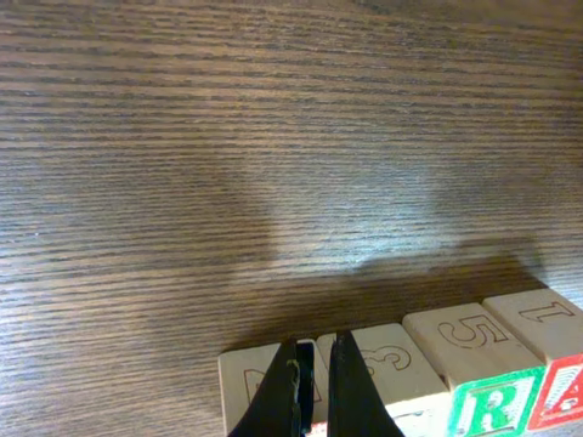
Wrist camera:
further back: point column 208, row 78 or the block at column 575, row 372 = block at column 575, row 372
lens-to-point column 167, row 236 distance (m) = 0.10
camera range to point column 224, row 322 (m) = 0.12
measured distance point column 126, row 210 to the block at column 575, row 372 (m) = 0.13
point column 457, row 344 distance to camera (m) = 0.12
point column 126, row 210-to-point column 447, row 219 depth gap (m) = 0.02
